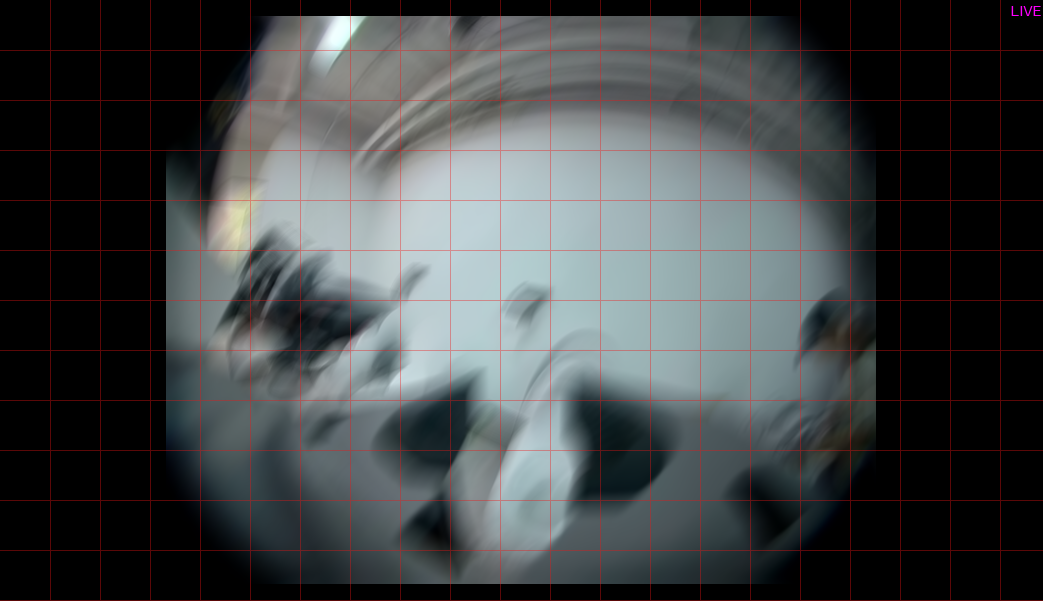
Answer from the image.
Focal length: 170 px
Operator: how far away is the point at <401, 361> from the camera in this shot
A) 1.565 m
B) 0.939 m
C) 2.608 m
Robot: B)
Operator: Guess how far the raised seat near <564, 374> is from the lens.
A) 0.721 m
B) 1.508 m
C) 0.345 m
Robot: A)
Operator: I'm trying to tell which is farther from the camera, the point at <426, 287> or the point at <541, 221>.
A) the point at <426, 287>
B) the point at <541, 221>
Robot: A)
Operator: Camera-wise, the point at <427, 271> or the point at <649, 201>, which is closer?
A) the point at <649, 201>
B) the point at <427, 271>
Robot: A)
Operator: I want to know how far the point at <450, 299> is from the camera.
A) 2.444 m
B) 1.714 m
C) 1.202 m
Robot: C)
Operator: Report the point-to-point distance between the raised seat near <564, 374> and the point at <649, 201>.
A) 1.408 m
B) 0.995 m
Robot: B)
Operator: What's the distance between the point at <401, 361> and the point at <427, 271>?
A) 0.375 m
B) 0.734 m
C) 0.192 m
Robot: B)
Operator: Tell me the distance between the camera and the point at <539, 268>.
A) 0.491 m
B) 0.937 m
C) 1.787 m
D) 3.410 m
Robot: B)
